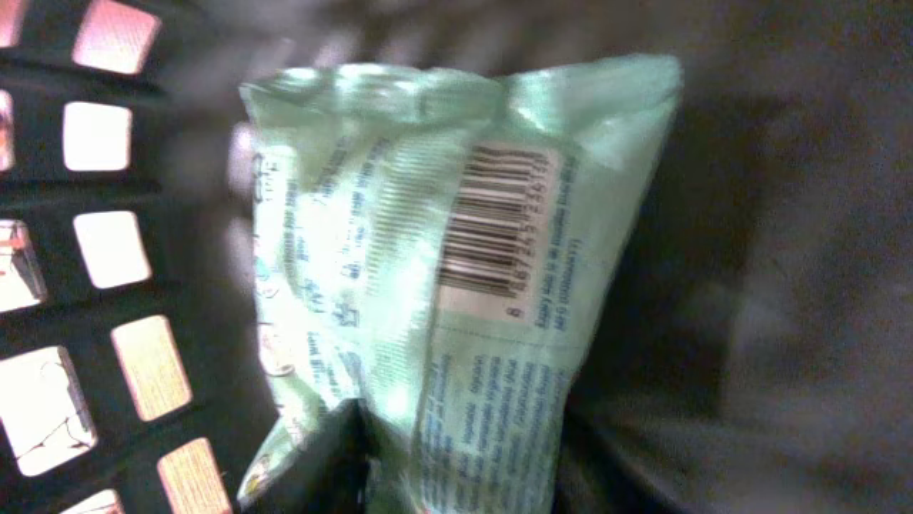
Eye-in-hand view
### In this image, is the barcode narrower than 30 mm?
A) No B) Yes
B) Yes

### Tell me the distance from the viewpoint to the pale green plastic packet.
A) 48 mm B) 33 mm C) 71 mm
C) 71 mm

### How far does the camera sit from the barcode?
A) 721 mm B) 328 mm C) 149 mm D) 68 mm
D) 68 mm

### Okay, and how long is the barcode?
22 mm

